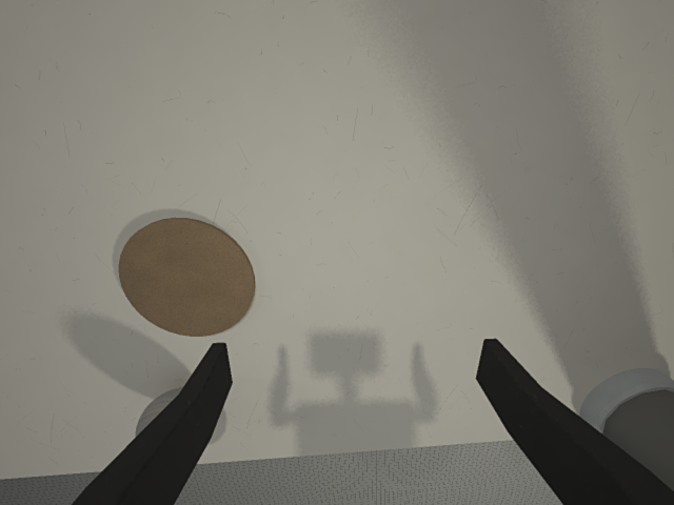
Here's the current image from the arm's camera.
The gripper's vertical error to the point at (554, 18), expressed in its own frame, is 15.0 centimeters up.
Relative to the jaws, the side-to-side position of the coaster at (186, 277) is 11.7 centimeters to the left.
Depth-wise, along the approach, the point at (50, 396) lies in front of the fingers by 11.0 centimeters.
